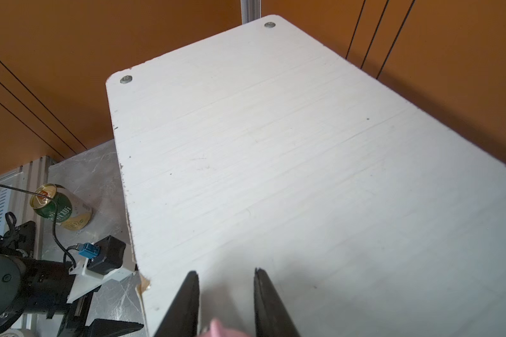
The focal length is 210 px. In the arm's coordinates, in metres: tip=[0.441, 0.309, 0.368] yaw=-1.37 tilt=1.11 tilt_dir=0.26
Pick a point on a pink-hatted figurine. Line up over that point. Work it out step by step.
Pink-hatted figurine: at (218, 335)
Going straight down, the gripper lands at: (229, 285)
Error right in the image ≈ 0.002 m
Error up in the image ≈ -0.017 m
Image right, in the arm's axes = (cos(yaw), sin(yaw)) = (cos(-1.37), sin(-1.37)) = (0.199, -0.980)
Image up, in the arm's axes = (-sin(yaw), cos(yaw)) = (0.980, 0.199)
Move = error right × image right + error up × image up = 0.002 × (0.199, -0.980) + (-0.017) × (0.980, 0.199) = (-0.016, -0.005) m
New position = tip + move = (0.441, 0.309) + (-0.016, -0.005) = (0.425, 0.304) m
Length of the move = √((-0.016)² + (-0.005)²) = 0.017 m
Lined up already (within 0.02 m)? 0.017 < 0.02, so yes
